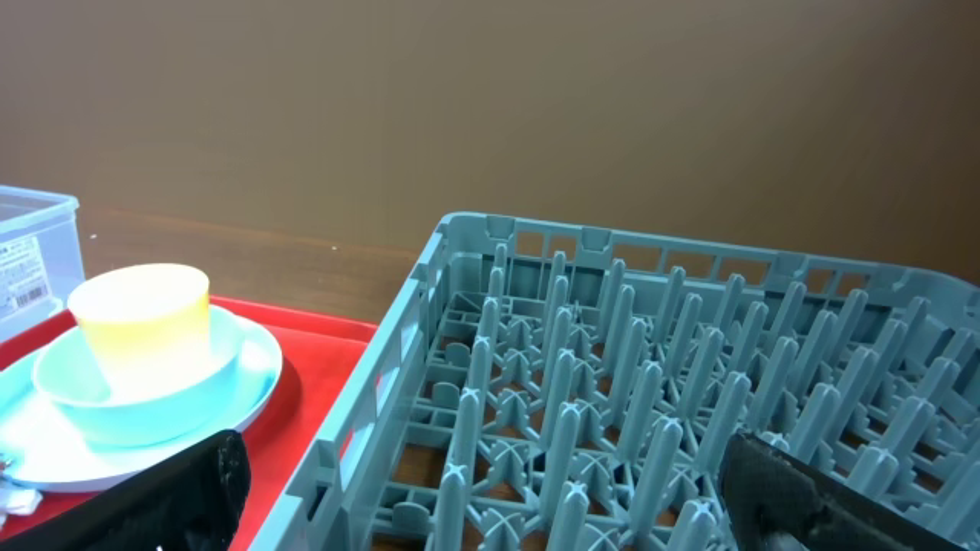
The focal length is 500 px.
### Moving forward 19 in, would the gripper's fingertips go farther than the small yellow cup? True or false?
true

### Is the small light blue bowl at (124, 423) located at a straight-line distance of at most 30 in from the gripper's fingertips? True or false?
true

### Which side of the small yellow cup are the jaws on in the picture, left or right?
right

